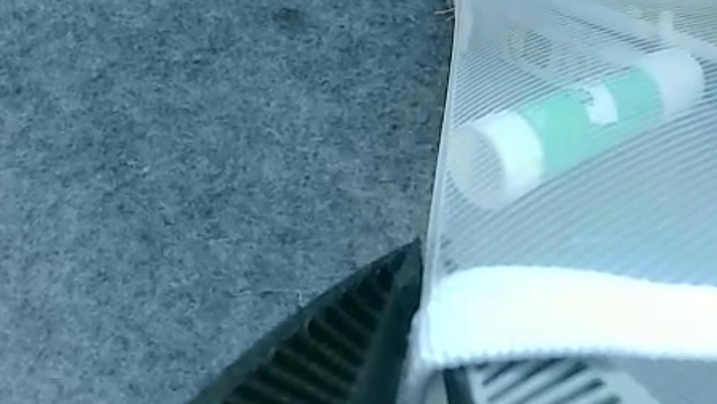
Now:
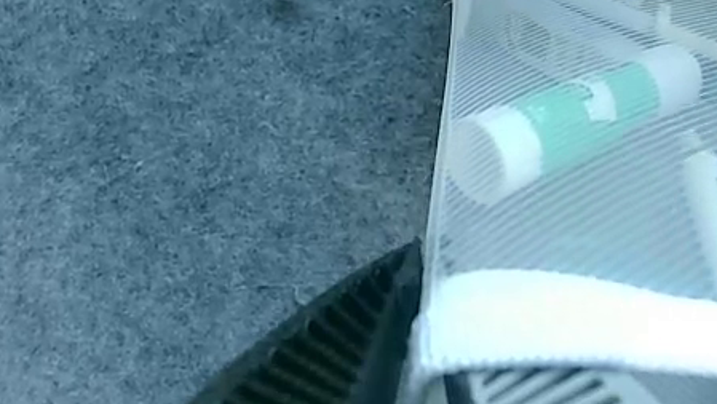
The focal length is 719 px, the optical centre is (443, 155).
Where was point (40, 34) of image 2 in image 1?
[48, 41]
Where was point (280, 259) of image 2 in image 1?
[284, 265]
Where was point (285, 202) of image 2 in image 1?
[289, 208]
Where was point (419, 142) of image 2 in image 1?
[422, 150]
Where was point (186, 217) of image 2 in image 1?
[191, 223]
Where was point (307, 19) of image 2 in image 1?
[312, 28]
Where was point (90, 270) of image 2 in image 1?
[96, 275]
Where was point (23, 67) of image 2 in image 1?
[31, 74]
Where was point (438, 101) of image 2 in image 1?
[440, 109]
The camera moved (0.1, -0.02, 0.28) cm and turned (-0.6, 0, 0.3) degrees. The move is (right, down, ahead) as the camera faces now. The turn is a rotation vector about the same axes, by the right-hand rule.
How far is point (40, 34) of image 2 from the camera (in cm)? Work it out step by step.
Same point in image 1: (48, 41)
Lens distortion: small
With the camera's turn undone = (48, 41) rotated by (0.6, 0, -0.3) degrees = (47, 35)
Parallax in x = 47 - 40 = 7 px, too small to triangulate
Depth ≈ 28.2 cm
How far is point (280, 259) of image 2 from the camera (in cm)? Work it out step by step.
Same point in image 1: (284, 265)
Lens distortion: small
With the camera's turn undone = (284, 265) rotated by (0.6, 0, -0.3) degrees = (285, 258)
Parallax in x = 285 - 280 = 5 px, too small to triangulate
Depth ≈ 26.2 cm
